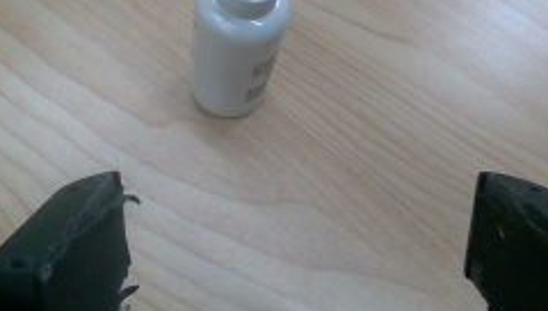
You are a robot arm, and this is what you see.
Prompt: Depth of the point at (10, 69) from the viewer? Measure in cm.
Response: 18.9 centimetres

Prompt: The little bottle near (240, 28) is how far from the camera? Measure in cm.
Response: 15.2 centimetres

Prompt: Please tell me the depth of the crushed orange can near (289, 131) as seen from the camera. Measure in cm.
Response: There isn't a crushed orange can in this view.

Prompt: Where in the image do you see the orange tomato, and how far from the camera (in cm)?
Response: I don't see the orange tomato anywhere in the frame.

